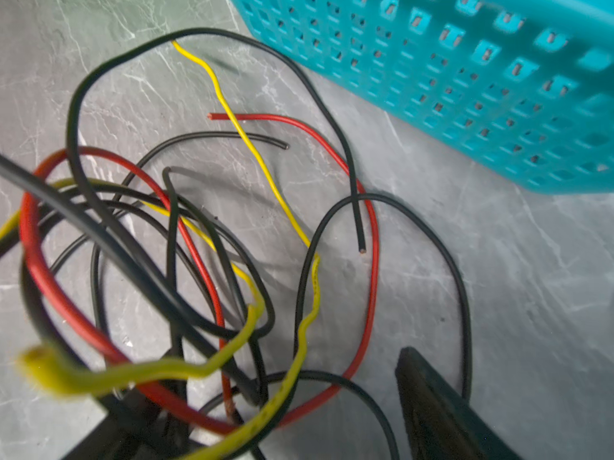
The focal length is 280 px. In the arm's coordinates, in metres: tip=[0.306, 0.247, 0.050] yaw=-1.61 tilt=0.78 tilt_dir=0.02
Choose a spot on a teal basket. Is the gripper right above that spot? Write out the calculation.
Teal basket: pixel (542, 61)
Spot straight below the gripper: (302, 348)
Offset right in the picture ≈ 0.068 m
Offset up in the picture ≈ 0.077 m
Picture right, in the arm's axes = (cos(yaw), sin(yaw)) = (cos(-1.61), sin(-1.61)) = (-0.039, -0.999)
Picture up, in the arm's axes = (-sin(yaw), cos(yaw)) = (0.999, -0.039)
Move = offset right × picture right + offset up × picture up = 0.068 × (-0.039, -0.999) + 0.077 × (0.999, -0.039) = (0.074, -0.071) m
Goal = tip + move = (0.306, 0.247) + (0.074, -0.071) = (0.380, 0.176) m
Length of the move = √(0.074² + (-0.071)²) = 0.103 m
Lined up (within 0.02 m)? 0.103 ≥ 0.02, so no
